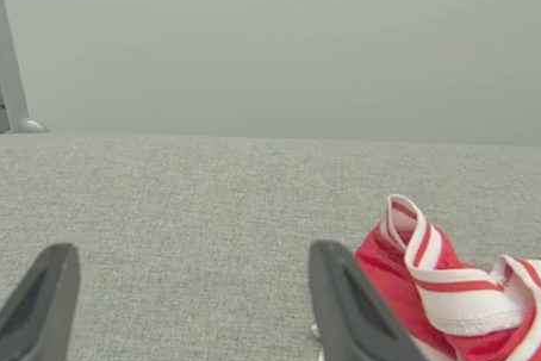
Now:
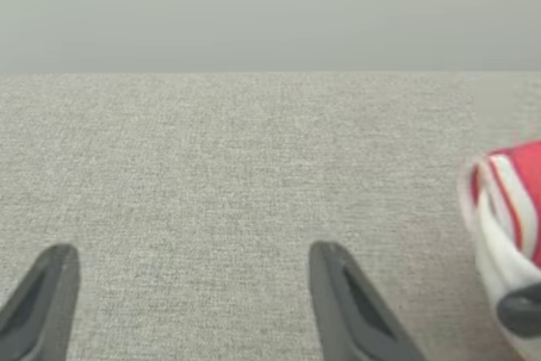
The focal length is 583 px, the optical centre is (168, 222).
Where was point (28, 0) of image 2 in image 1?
[92, 58]
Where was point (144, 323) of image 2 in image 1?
out of view
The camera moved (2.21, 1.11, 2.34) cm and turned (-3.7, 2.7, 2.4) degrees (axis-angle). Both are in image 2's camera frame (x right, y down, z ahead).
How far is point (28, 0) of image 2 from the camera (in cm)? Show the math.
Same point in image 1: (92, 58)
Lens distortion: small
Without the rotation = (92, 58) rotated by (3.7, -2.7, -2.4) degrees = (54, 19)
Shift in x = 54 − 28 = 26 px
Pixels from centre = 54 − 168 = -114 px
Depth = (focal length × move right − pixels from centre × move ahead) ÷ shift = (583 × 2.21 − (-114) × 2.34) ÷ 26 = (1288.43 − (-266.76)) ÷ 26 = 1555.19 ÷ 26 = 59.8 cm
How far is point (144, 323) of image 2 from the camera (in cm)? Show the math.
Same point in image 1: out of view, so can't triangulate
Estimated depth ≈ 19.9 cm
